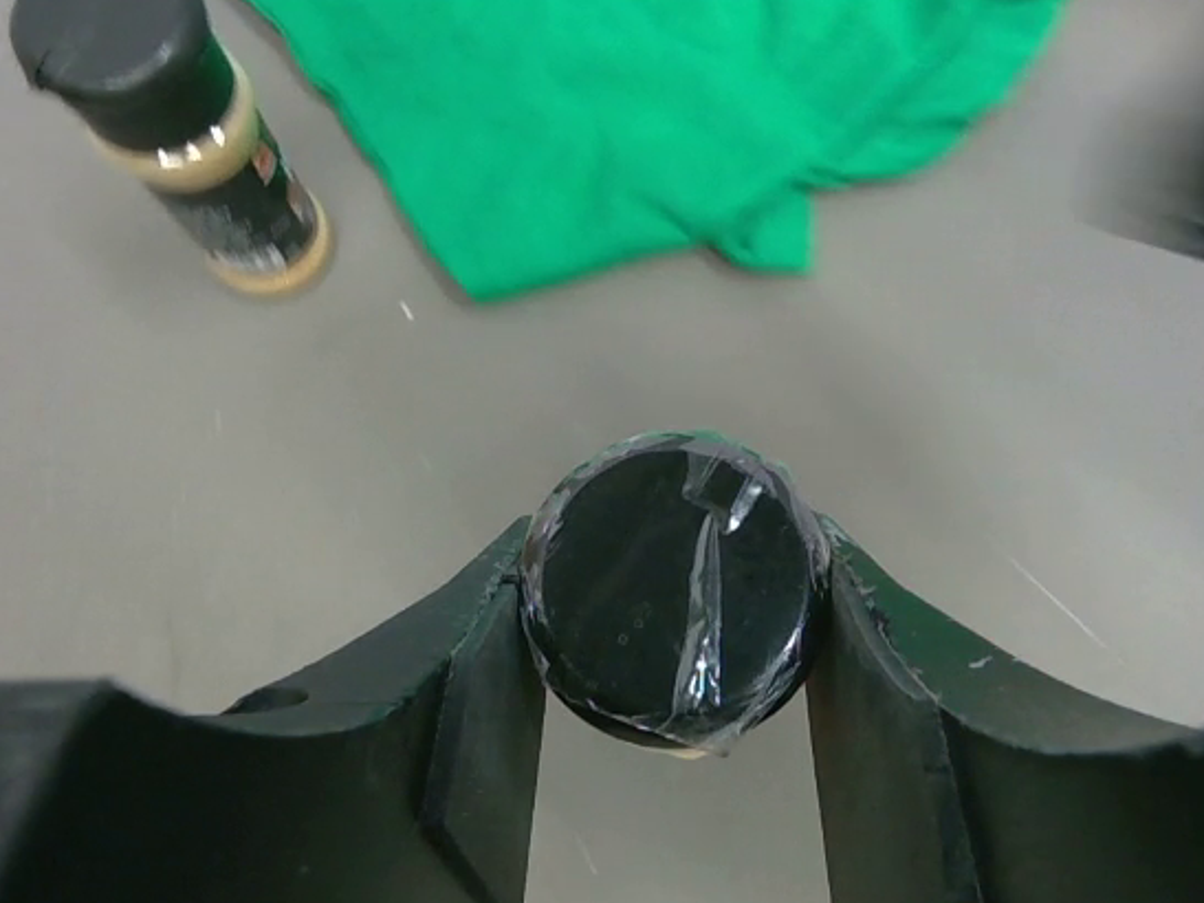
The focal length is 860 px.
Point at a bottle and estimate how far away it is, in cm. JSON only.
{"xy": [111, 23], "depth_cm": 18.8}
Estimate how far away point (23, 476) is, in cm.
26.1
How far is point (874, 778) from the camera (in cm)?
8.8
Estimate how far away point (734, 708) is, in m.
0.105
